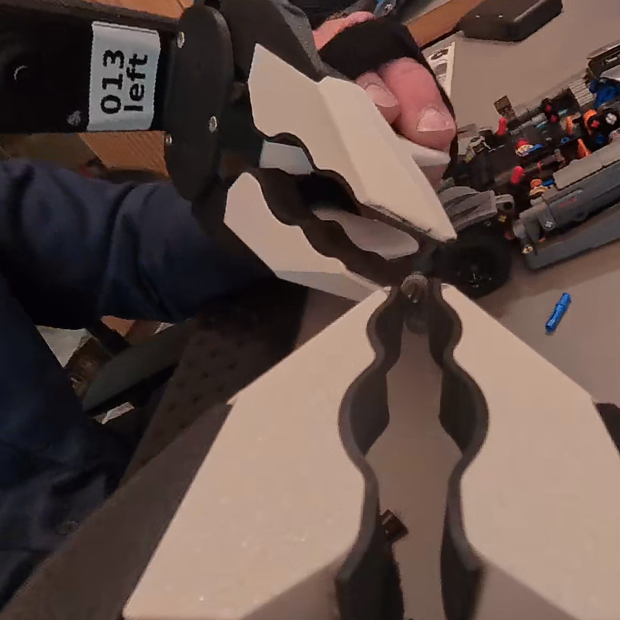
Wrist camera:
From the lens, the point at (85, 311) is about 513 mm away.
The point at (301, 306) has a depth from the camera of 452 mm.
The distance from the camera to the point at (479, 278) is 332 mm.
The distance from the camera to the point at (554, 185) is 322 mm.
